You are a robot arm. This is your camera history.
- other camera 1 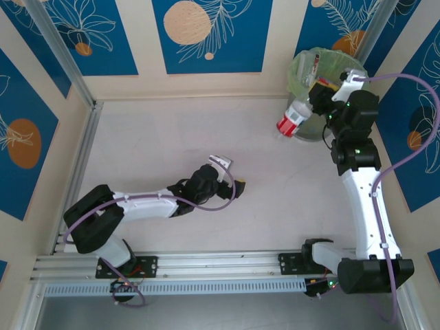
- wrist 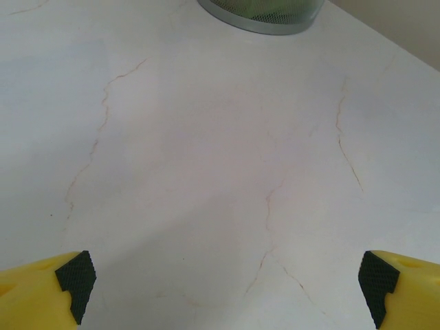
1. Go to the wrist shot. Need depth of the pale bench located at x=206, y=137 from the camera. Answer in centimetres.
27.2
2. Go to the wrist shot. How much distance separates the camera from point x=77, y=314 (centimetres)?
8.6
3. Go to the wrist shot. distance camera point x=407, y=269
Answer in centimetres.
7.4
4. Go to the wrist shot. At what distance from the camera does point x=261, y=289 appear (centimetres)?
19.9
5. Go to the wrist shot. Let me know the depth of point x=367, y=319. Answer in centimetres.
19.9
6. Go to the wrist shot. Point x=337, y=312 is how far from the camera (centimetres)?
19.9
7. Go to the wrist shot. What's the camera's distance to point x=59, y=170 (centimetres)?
22.5
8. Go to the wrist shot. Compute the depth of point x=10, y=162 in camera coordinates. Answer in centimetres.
22.2
